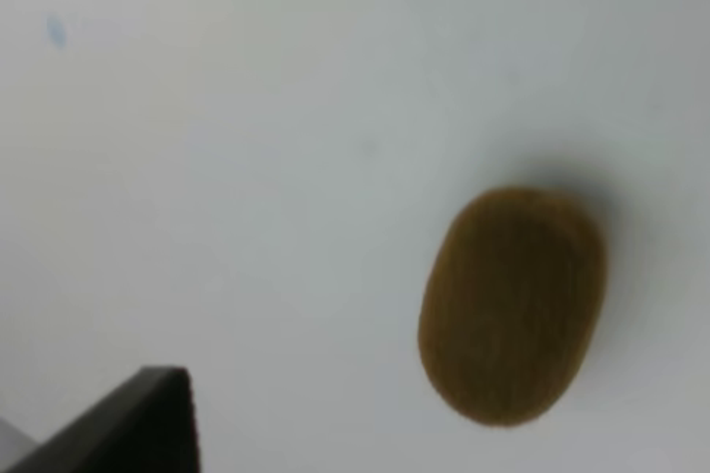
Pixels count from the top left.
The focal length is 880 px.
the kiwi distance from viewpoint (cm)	24.8
